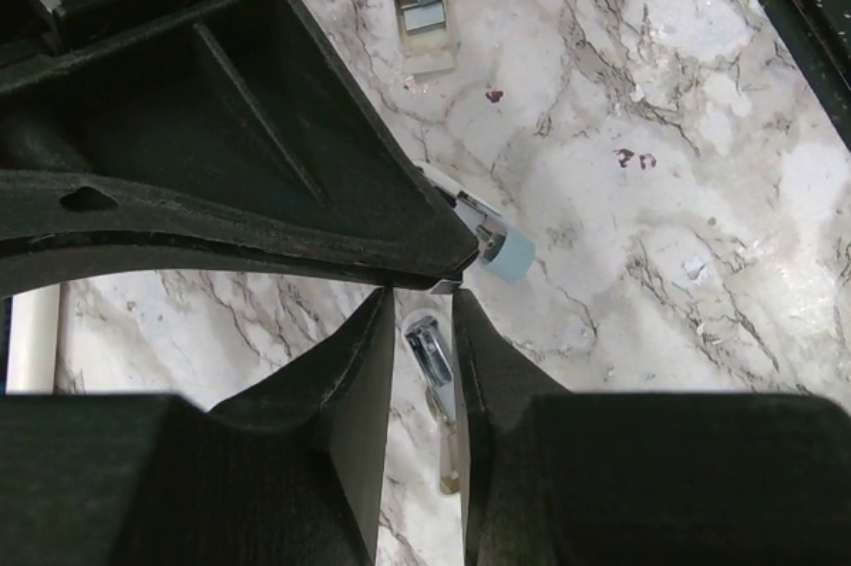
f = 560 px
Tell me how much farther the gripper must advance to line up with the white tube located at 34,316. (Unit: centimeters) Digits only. 11
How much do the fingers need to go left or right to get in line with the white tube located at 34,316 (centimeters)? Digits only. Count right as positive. -27
